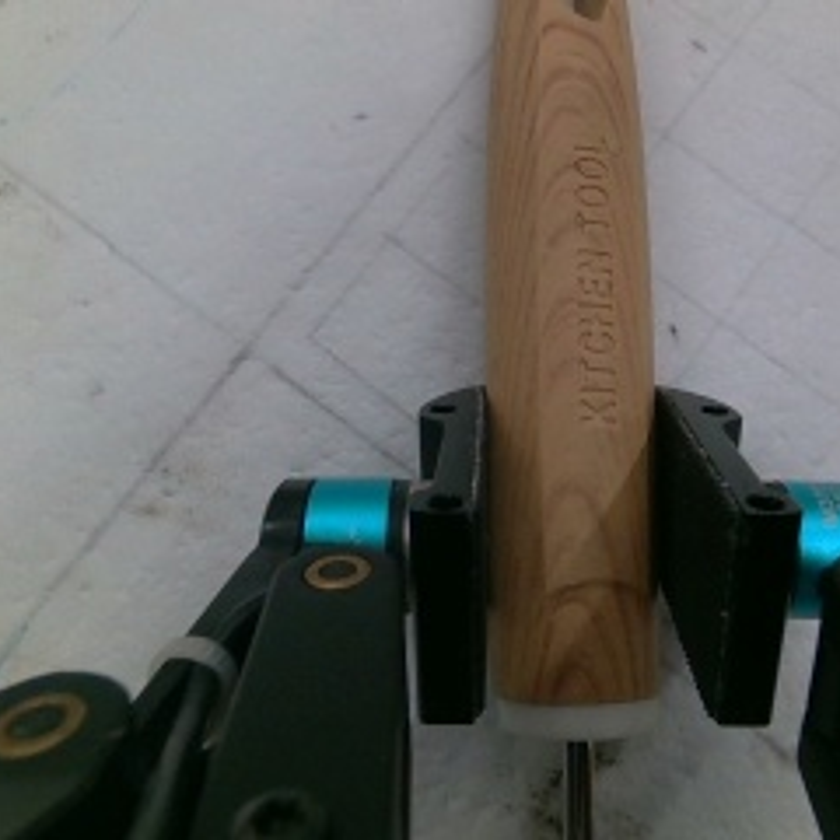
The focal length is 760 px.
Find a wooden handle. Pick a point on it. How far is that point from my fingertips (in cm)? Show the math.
Where the fingertips would meet: pixel (565, 470), depth ≈ 11.4 cm
Wooden handle: pixel (568, 355), depth ≈ 8.1 cm
Ahead = object depth − fingertip depth = 8.1 − 11.4 = -3.3 cm
Right of the fingertips ≈ -0.2 cm
Down from the fingertips ≈ -1.4 cm
Straight-line distance = √(ahead² + right² + down²) = √((-3.3)² + (-0.2)² + (-1.4)²) = 3.6 cm
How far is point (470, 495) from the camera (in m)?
0.072
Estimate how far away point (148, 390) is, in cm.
11.2
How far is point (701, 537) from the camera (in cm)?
7.6
